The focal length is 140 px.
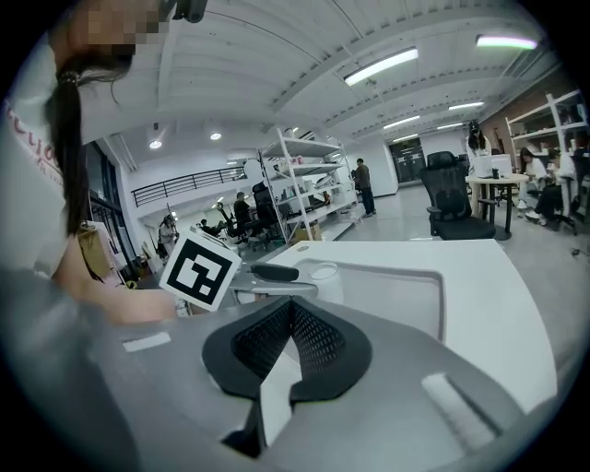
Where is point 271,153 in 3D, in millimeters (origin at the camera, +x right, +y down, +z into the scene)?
(-346, -1137, 1805)

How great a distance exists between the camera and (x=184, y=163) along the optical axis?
15.497 feet

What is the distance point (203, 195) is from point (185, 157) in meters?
1.936

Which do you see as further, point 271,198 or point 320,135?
point 320,135

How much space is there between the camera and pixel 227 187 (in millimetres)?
6234

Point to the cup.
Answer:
(325, 274)

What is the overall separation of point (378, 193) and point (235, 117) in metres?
5.291

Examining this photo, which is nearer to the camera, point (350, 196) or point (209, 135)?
point (350, 196)

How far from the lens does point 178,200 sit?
4.813 m

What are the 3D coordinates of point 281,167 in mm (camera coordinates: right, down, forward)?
(-187, -871, 1725)

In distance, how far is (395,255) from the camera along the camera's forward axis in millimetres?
287

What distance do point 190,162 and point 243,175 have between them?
8.946ft

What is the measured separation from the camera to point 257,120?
194.3 centimetres

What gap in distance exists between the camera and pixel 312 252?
493 millimetres

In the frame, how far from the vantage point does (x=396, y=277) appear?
0.213m

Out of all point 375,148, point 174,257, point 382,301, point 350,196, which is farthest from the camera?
point 375,148

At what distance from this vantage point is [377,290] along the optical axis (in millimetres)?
205

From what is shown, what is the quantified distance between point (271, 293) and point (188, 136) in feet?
22.369
